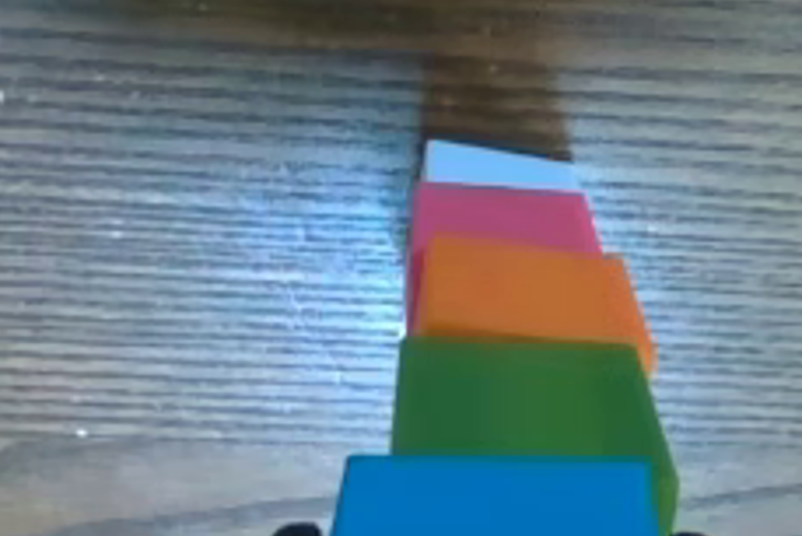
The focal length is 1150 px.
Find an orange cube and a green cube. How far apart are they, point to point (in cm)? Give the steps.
Orange cube: pixel (502, 289), depth ≈ 13.7 cm
Green cube: pixel (527, 401), depth ≈ 11.6 cm
Offset in the image plane ≈ 1.1 cm
Depth offset = 13.7 - 11.6 = 2.1 cm
Distance = √(offset in the image plane² + depth offset²) = √(1.1² + 2.1²) = 2.4 cm
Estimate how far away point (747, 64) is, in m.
0.193
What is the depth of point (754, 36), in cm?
19.2
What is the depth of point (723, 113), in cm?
19.6
